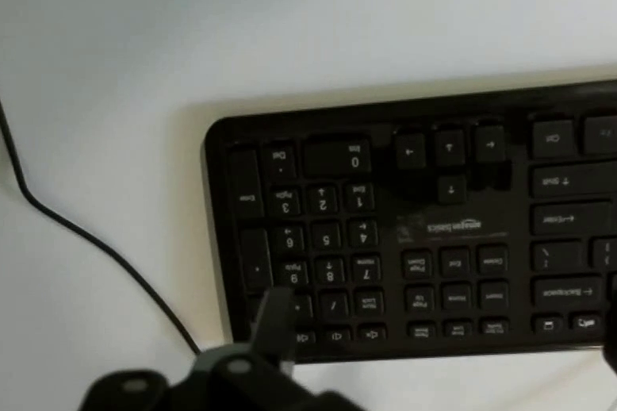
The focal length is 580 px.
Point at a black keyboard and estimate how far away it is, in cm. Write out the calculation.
Pixel: (454, 218)
Edges: (521, 90), (545, 349)
Span in the image = √((545 − 521)² + (349 − 90)²) = 260 px
True span ≈ 13.3 cm
Distance from the camera = focal length × true span / span in the image = 580 × 13.3 / 260 = 29.7 cm
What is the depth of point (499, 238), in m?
0.29
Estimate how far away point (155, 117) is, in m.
0.30
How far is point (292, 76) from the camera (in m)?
0.29
